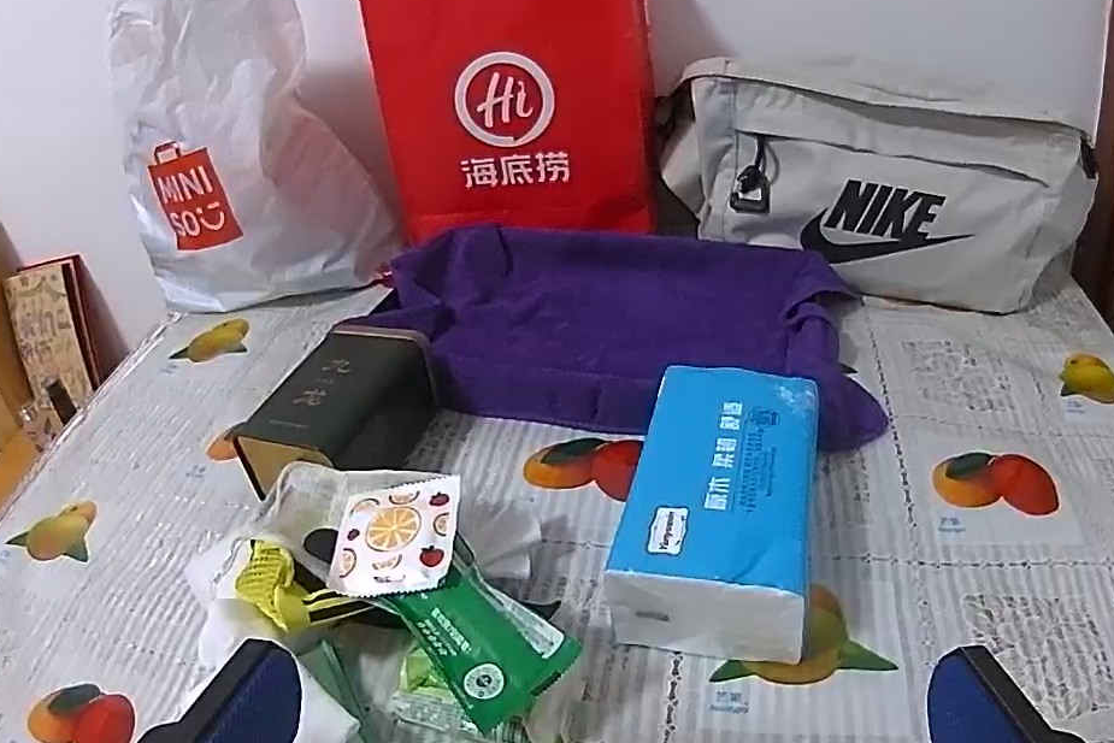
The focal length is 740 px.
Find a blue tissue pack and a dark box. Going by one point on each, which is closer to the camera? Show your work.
Blue tissue pack: pixel (709, 542), depth ~ 31.7 cm
Dark box: pixel (355, 406), depth ~ 40.7 cm
Depths: 31.7 < 40.7
Closer: blue tissue pack
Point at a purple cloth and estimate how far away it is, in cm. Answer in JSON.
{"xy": [542, 325], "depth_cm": 56.7}
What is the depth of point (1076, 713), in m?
0.285
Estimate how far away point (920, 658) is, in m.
0.323
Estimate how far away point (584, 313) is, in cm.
57.6
